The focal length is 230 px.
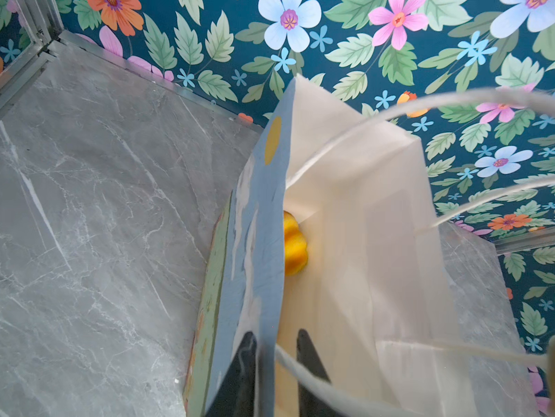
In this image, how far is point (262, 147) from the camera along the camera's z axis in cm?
16.7

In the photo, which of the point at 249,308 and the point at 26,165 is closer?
the point at 249,308

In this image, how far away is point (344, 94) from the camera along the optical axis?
1.357 ft

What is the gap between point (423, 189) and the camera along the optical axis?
16.9 centimetres

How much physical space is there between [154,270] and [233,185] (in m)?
0.173

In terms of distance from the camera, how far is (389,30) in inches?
12.85

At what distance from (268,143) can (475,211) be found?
28.14 inches

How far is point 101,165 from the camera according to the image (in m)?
0.329

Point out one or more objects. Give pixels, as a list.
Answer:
- blurred cord handle (431, 101)

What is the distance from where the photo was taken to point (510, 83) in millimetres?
357

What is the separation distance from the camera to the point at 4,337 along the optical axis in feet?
0.766

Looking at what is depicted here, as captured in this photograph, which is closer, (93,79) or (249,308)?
(249,308)

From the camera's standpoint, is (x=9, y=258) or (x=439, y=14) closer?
(x=9, y=258)

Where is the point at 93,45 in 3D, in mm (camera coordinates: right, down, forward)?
(-318, -263, 403)

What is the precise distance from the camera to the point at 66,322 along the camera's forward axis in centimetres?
25.7

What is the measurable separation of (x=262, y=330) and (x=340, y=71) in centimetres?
40.0

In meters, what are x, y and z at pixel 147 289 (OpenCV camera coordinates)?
(-0.168, 0.097, 0.298)

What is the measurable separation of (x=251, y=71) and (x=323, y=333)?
393 millimetres
